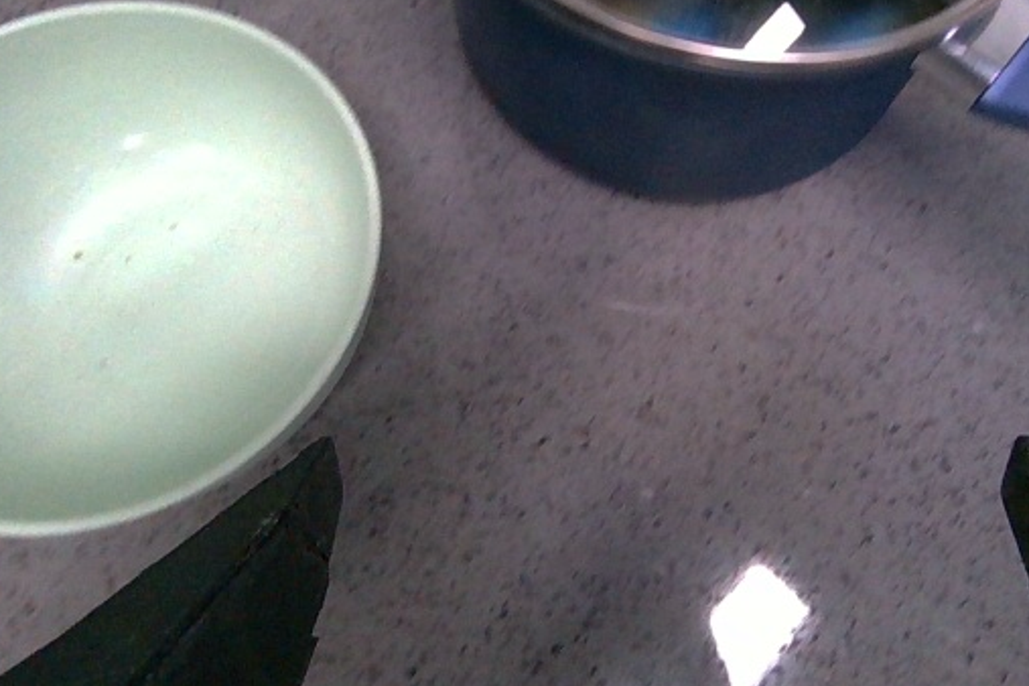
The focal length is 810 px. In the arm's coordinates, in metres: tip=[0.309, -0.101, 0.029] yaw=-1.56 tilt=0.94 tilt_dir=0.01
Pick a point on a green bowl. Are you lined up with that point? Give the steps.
Green bowl: at (161, 187)
Spot straight below the gripper: (610, 554)
Offset right in the picture ≈ -0.137 m
Offset up in the picture ≈ 0.102 m
Picture right, in the arm's axes = (cos(yaw), sin(yaw)) = (cos(-1.56), sin(-1.56)) = (0.011, -1.000)
Picture up, in the arm's axes = (-sin(yaw), cos(yaw)) = (1.000, 0.011)
Move = offset right · picture right + offset up · picture up = -0.137 · (0.011, -1.000) + 0.102 · (1.000, 0.011) = (0.100, 0.138) m
Goal = tip + move = (0.309, -0.101) + (0.100, 0.138) = (0.409, 0.037) m
Distance to move = √(0.100² + 0.138²) = 0.170 m
Lined up (within 0.02 m)? 0.170 ≥ 0.02, so no
